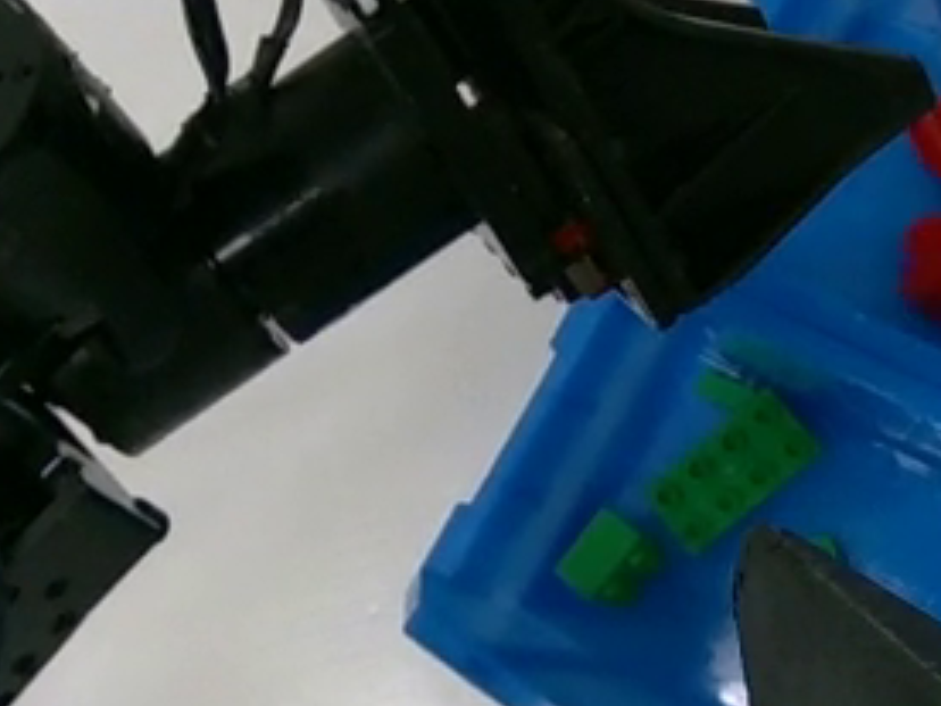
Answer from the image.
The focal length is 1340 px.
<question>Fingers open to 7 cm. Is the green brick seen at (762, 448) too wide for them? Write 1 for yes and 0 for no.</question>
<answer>0</answer>
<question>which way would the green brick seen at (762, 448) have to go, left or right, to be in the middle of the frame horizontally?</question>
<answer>left</answer>
